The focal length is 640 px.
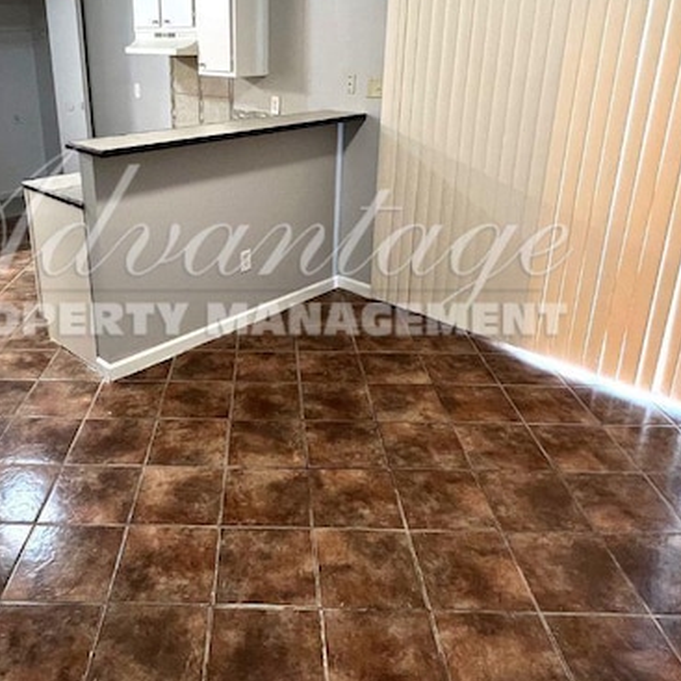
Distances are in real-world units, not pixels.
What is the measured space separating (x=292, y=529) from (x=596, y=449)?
129cm

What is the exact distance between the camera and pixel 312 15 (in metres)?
3.52

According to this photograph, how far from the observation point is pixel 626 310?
3.03 metres

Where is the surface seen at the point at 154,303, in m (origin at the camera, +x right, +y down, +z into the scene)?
(-0.92, -0.19, 3.07)

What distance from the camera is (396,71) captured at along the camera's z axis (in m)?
3.30

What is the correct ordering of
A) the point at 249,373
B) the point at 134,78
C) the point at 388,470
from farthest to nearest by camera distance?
the point at 134,78
the point at 249,373
the point at 388,470

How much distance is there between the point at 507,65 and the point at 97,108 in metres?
3.83

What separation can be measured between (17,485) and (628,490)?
7.21 feet

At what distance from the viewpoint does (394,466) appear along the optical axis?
102 inches

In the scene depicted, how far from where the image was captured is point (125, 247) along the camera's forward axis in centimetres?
281

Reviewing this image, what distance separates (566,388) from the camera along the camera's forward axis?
320 centimetres

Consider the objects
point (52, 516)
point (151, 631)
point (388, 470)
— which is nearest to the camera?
point (151, 631)

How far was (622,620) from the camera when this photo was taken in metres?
2.04

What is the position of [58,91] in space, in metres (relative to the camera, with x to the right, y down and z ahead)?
(-2.59, -2.28, 5.37)

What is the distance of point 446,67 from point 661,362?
1.65 metres

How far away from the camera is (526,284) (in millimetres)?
3320

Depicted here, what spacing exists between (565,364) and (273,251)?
1593 mm

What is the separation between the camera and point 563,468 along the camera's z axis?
2651 mm

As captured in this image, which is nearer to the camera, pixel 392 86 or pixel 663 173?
pixel 663 173

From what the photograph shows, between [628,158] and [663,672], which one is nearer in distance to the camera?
[663,672]

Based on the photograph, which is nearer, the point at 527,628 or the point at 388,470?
the point at 527,628

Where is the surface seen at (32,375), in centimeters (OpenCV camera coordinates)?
(-148, 17, 296)

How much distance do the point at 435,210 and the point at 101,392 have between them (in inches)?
76.4
